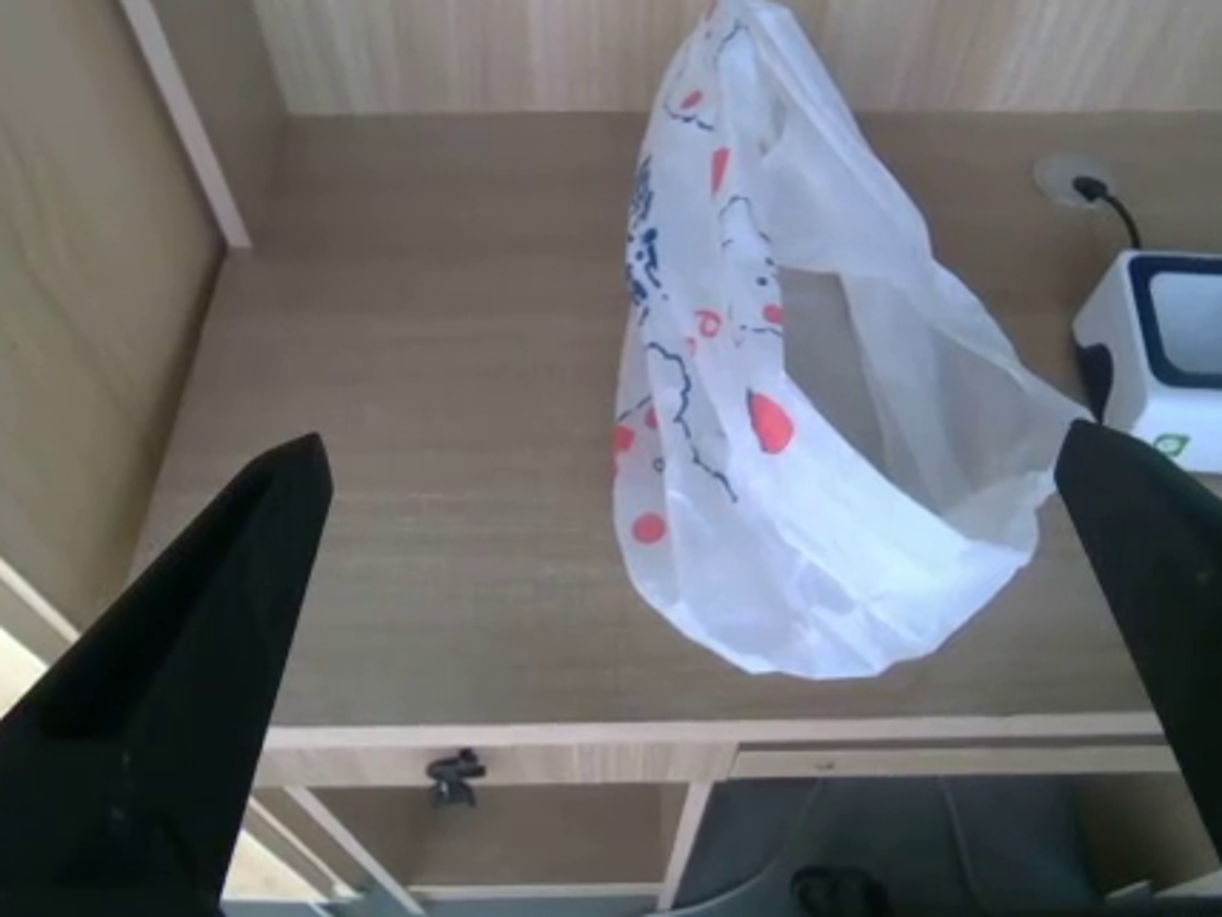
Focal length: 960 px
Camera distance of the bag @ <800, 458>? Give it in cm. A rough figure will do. 40
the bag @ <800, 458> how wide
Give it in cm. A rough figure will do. 28
